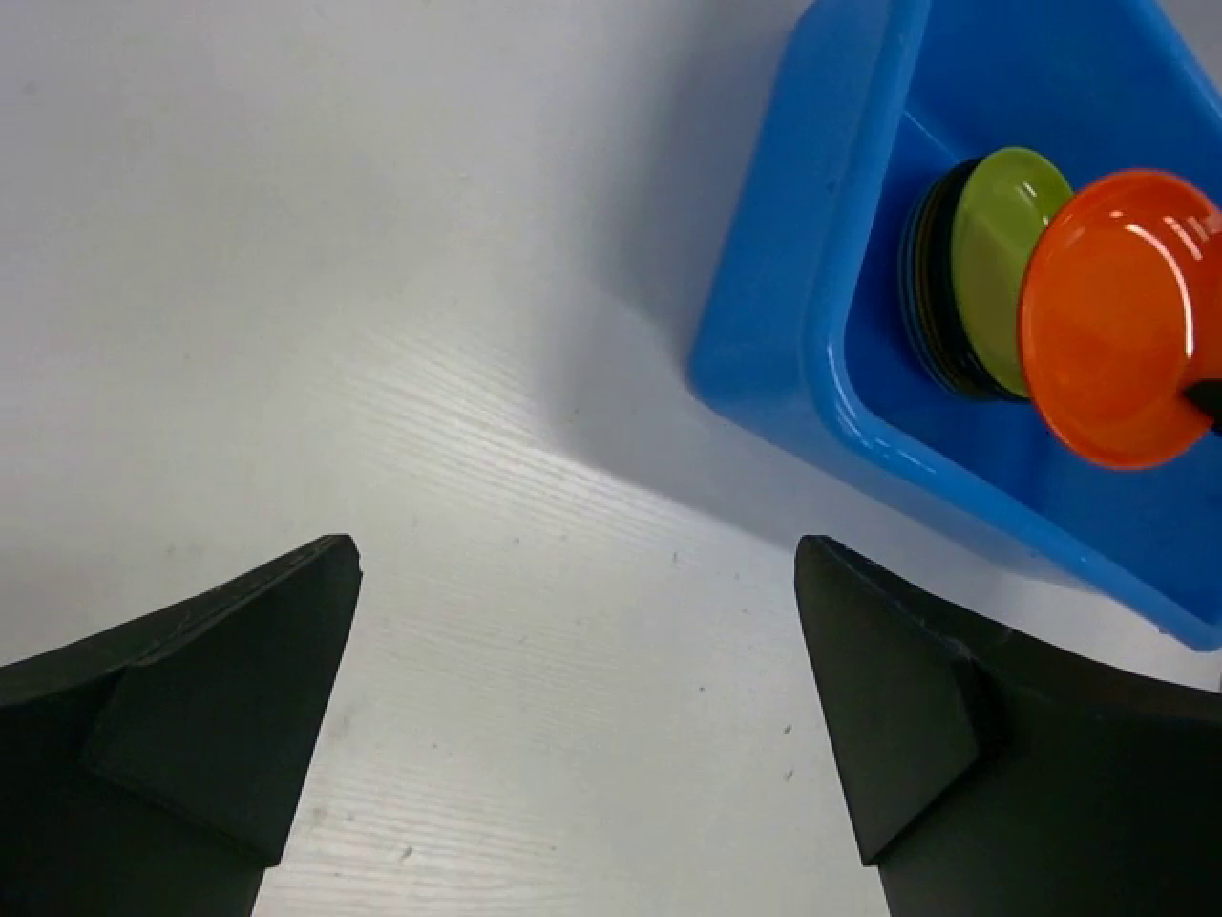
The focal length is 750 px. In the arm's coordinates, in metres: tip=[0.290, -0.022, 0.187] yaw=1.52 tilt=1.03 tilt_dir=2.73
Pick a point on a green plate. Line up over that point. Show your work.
Green plate: pixel (993, 239)
Spot straight below the gripper: (377, 527)
Error right in the picture: about 0.345 m
Error up in the picture: about 0.165 m
Picture right, in the arm's axes = (cos(yaw), sin(yaw)) = (cos(1.52), sin(1.52)) = (0.051, 0.999)
Picture up, in the arm's axes = (-sin(yaw), cos(yaw)) = (-0.999, 0.051)
Move = error right * picture right + error up * picture up = 0.345 * (0.051, 0.999) + 0.165 * (-0.999, 0.051) = (-0.147, 0.353) m
Target = tip + move = (0.290, -0.022) + (-0.147, 0.353) = (0.143, 0.331) m
Length of the move = sqrt((-0.147)^2 + 0.353^2) = 0.382 m
Lined up before moving (within 0.02 m)? 0.382 >= 0.02, so no
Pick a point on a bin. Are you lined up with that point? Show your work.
Bin: pixel (802, 325)
Spot straight below the gripper: (377, 527)
Error right in the picture: about 0.129 m
Error up in the picture: about 0.075 m
Picture right, in the arm's axes = (cos(yaw), sin(yaw)) = (cos(1.52), sin(1.52)) = (0.051, 0.999)
Picture up, in the arm's axes = (-sin(yaw), cos(yaw)) = (-0.999, 0.051)
Move = error right * picture right + error up * picture up = 0.129 * (0.051, 0.999) + 0.075 * (-0.999, 0.051) = (-0.068, 0.133) m
Target = tip + move = (0.290, -0.022) + (-0.068, 0.133) = (0.222, 0.111) m
Length of the move = sqrt((-0.068)^2 + 0.133^2) = 0.149 m
Lined up (within 0.02 m)? 0.149 >= 0.02, so no
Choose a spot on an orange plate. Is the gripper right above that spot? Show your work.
Orange plate: pixel (1117, 316)
Spot straight below the gripper: (377, 527)
Error right in the picture: about 0.362 m
Error up in the picture: about 0.108 m
Picture right, in the arm's axes = (cos(yaw), sin(yaw)) = (cos(1.52), sin(1.52)) = (0.051, 0.999)
Picture up, in the arm's axes = (-sin(yaw), cos(yaw)) = (-0.999, 0.051)
Move = error right * picture right + error up * picture up = 0.362 * (0.051, 0.999) + 0.108 * (-0.999, 0.051) = (-0.089, 0.367) m
Target = tip + move = (0.290, -0.022) + (-0.089, 0.367) = (0.201, 0.345) m
Length of the move = sqrt((-0.089)^2 + 0.367^2) = 0.378 m
Lined up (within 0.02 m)? 0.378 >= 0.02, so no
